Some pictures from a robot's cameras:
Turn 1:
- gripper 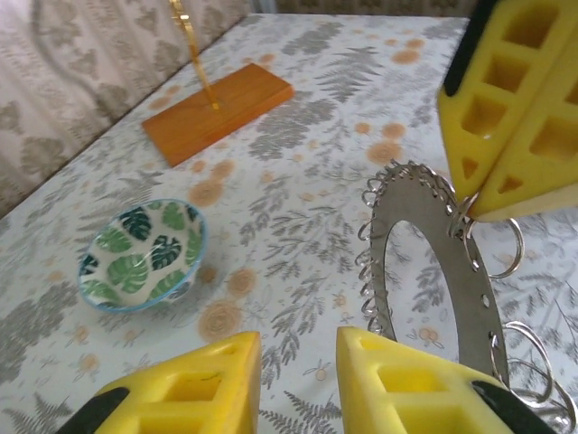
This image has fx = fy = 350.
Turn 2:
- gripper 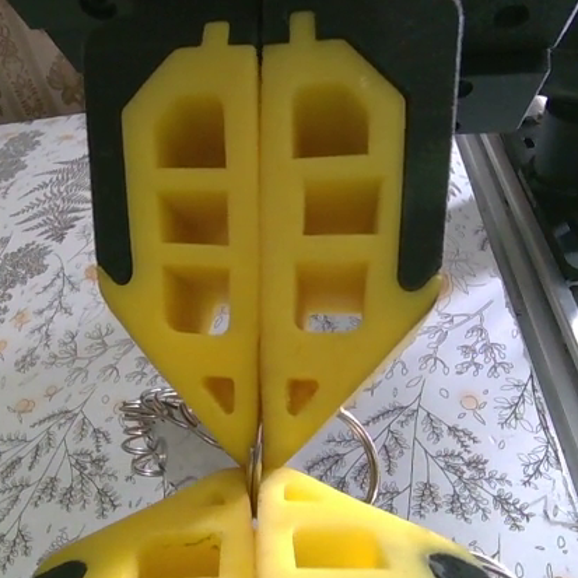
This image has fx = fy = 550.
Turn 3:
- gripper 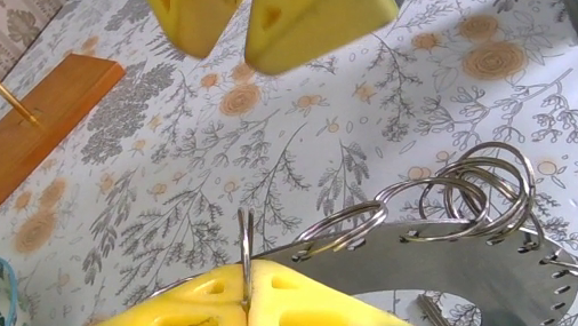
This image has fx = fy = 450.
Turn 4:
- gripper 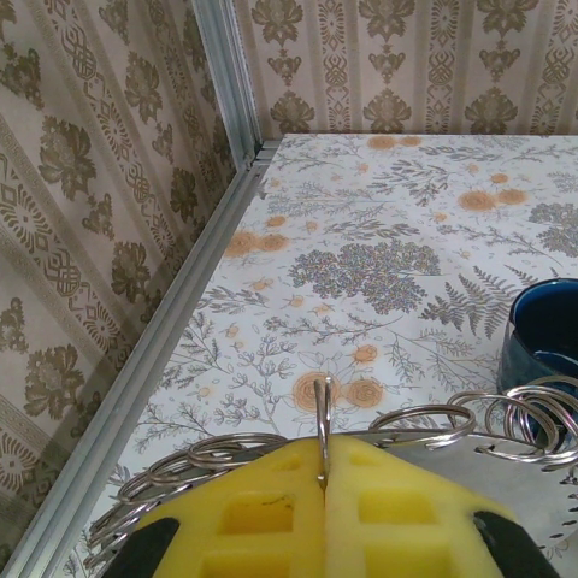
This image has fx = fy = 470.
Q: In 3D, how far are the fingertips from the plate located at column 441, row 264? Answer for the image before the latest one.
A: 2.4 in away.
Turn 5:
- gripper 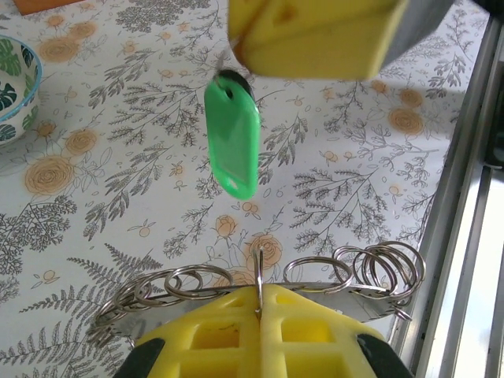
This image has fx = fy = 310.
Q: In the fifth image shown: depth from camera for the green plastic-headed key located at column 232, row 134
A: Around 3.8 in.
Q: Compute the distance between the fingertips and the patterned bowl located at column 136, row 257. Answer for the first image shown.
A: 12.5 in, roughly.
